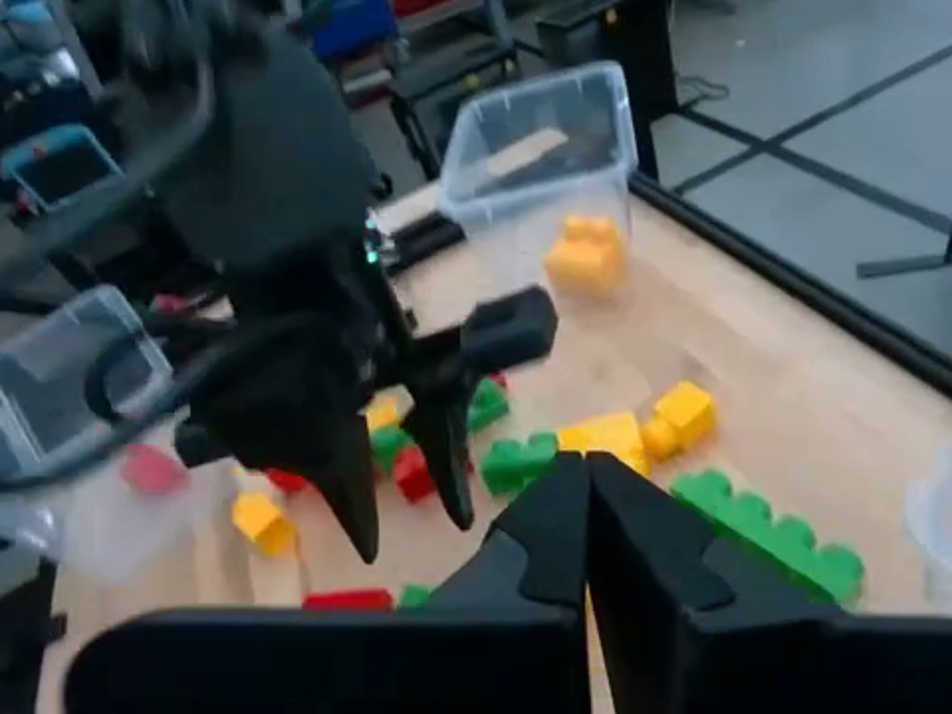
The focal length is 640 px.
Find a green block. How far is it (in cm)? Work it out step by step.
Location: (826, 566)
Edges: (679, 478), (860, 585)
Span in the image = sqrt((860 - 679)^2 + (585 - 478)^2) = 210 px
Physical span ≈ 12.8 cm
Depth = focal length * physical span / span in the image = 640 * 12.8 / 210 = 39.0 cm
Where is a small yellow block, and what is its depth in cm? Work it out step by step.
Location: (260, 522)
Edges: (238, 497), (290, 549)
Span in the image = sqrt((290 - 238)^2 + (549 - 497)^2) = 74 px
Physical span ≈ 6.5 cm
Depth = focal length * physical span / span in the image = 640 * 6.5 / 74 = 56.2 cm
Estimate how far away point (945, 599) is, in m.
0.31
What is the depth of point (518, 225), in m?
0.60
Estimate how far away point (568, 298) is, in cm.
67.6
